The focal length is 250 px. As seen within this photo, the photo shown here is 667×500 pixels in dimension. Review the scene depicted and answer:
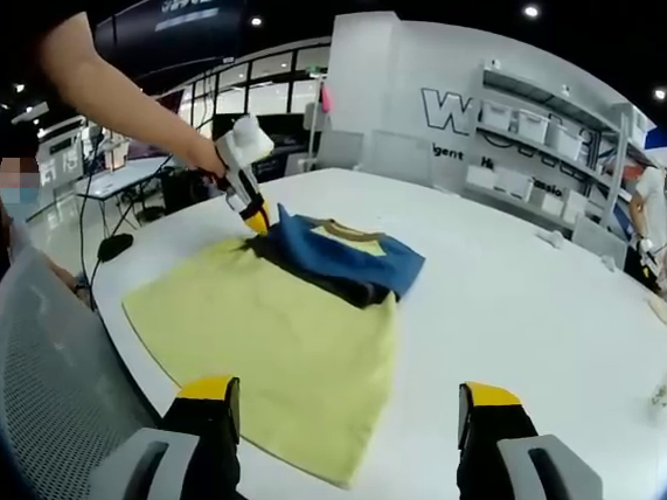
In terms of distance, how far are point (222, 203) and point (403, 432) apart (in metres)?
0.684

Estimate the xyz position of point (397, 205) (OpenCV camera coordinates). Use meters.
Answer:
(0.200, -0.143, 0.747)

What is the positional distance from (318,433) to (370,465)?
0.051 metres

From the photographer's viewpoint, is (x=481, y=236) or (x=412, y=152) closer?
(x=481, y=236)

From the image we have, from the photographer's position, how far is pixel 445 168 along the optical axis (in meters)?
2.432

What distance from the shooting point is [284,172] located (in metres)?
2.552

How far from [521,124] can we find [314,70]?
2972 mm

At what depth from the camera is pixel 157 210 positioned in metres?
2.727

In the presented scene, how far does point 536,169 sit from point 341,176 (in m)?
2.369

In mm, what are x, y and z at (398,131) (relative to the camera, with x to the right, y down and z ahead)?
(726, -1363, 2515)

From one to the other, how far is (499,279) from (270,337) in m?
0.419

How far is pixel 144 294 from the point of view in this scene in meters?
0.282

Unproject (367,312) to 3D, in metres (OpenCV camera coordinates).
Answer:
(0.042, 0.077, 0.297)

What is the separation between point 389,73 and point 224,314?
2.860 metres

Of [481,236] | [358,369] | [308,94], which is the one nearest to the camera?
[358,369]

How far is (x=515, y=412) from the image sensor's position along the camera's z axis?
0.058m

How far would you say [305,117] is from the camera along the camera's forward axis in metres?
2.597

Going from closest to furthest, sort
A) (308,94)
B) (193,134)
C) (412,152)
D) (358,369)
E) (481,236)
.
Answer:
(358,369) < (193,134) < (481,236) < (412,152) < (308,94)

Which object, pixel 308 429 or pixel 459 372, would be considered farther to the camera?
pixel 459 372

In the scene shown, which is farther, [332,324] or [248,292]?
[248,292]

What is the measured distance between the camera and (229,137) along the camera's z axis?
319 millimetres

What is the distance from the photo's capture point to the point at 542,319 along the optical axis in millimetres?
293

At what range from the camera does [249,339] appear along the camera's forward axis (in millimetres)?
244
